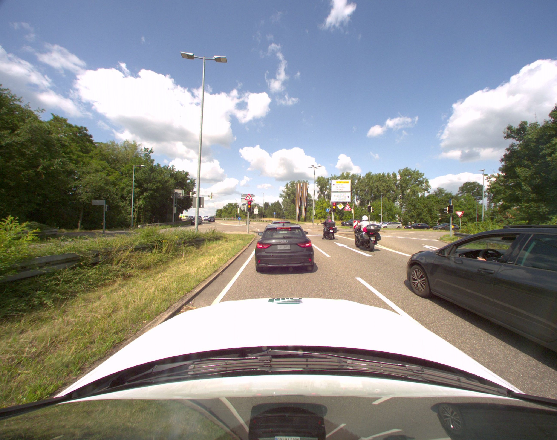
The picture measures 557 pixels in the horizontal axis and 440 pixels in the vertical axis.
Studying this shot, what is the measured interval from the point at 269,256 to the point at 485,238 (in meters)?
4.34

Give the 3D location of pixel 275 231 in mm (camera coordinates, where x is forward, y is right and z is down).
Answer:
(6686, -211, 398)

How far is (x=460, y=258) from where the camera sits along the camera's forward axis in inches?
129

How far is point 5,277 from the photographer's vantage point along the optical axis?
276 centimetres

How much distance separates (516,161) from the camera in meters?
20.0

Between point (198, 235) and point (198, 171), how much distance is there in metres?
3.41

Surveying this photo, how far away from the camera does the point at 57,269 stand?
3614 millimetres

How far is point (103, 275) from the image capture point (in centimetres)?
417

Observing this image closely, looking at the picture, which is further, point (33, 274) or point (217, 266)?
point (217, 266)

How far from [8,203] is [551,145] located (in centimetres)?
3861

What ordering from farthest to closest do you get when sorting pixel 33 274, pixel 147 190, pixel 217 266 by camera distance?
pixel 147 190
pixel 217 266
pixel 33 274

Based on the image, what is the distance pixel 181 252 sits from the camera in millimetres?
7560

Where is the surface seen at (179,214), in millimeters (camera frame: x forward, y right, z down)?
(65451, -32310, -1421)

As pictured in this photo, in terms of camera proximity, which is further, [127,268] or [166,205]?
[166,205]

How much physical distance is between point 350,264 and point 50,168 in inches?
814

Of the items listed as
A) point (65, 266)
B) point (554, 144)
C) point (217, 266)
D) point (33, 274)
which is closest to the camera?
point (33, 274)

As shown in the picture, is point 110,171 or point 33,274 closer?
point 33,274

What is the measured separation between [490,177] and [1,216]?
55119 millimetres

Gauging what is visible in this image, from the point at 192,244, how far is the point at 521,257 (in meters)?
9.88

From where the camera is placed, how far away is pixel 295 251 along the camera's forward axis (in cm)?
579

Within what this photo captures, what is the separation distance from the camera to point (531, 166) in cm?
1709

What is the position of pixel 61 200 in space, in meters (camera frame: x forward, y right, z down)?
(21.52, -22.81, -1.83)

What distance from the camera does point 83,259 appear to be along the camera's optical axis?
425cm
